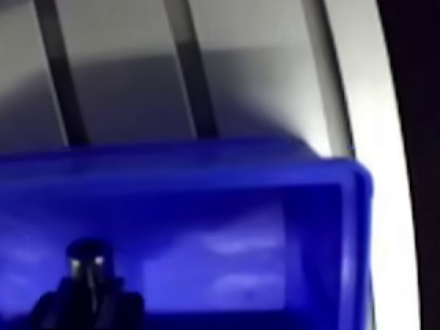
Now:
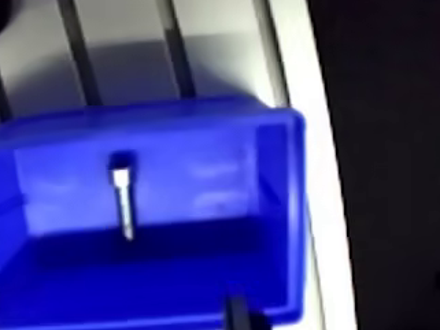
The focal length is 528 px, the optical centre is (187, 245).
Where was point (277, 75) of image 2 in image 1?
[336, 110]
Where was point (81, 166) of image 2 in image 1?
[55, 226]
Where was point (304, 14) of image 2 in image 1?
[375, 24]
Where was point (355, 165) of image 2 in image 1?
[426, 225]
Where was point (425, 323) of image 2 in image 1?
out of view
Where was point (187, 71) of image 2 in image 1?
[206, 102]
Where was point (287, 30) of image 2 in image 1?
[350, 46]
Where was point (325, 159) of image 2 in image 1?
[398, 240]
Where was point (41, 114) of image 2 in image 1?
[10, 154]
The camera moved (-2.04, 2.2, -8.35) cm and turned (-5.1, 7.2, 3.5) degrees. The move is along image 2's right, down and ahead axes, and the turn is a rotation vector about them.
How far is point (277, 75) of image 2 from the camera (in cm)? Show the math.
Match in image 1: (336, 110)
Lens distortion: too large to triangulate
Estimated depth ≈ 28.0 cm
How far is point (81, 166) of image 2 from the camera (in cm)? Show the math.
Match in image 1: (55, 226)
Lens distortion: small
Corrected for the turn = (55, 226) rotated by (5.1, -7.2, -3.5) degrees = (-22, 187)
Shift in x = -22 - 81 = -103 px
Pixels from centre = -22 - 187 = -209 px
Depth = (focal length · move right - pixels from centre · move ahead) / shift = (528 · (-2.04) - (-209) · (-8.35)) / (-103) = (-1077.12 - 1745.15) / (-103) = -2822.27 / (-103) = 27.4 cm
